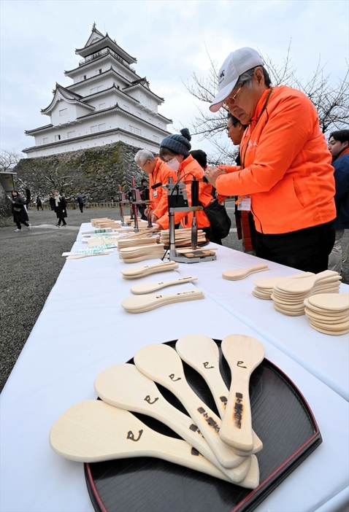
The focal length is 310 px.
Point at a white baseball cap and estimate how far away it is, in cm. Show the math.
Position in the image: (234, 73)
Endpoints: (209, 109), (251, 48)
Apparent span = √((251 − 209)² + (109 − 48)²) = 74 px
Actual span ≈ 30.2 cm
Depth = focal length × actual span ÷ apparent span = 310 × 30.2 ÷ 74 = 126.5 cm
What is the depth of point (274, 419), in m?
0.575
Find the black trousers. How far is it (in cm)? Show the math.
Position in the image: (298, 247)
Endpoints: (255, 250), (333, 245)
Apparent span = √((333 − 255)² + (250 − 245)²) = 78 px
Actual span ≈ 34.5 cm
Depth = focal length × actual span ÷ apparent span = 310 × 34.5 ÷ 78 = 137.1 cm
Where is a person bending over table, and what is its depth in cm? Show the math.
Position in the image: (277, 165)
Endpoints: (242, 49), (309, 270)
Apparent span = √((309 − 242)² + (270 − 49)²) = 231 px
Actual span ≈ 95.0 cm
Depth = focal length × actual span ÷ apparent span = 310 × 95.0 ÷ 231 = 127.5 cm
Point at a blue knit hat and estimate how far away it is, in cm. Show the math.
Position in the image: (178, 142)
Endpoints: (160, 145), (190, 139)
Apparent span = √((190 − 160)² + (145 − 139)²) = 31 px
Actual span ≈ 21.8 cm
Depth = focal length × actual span ÷ apparent span = 310 × 21.8 ÷ 31 = 218.0 cm
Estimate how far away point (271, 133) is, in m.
1.180
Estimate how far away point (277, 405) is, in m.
0.599
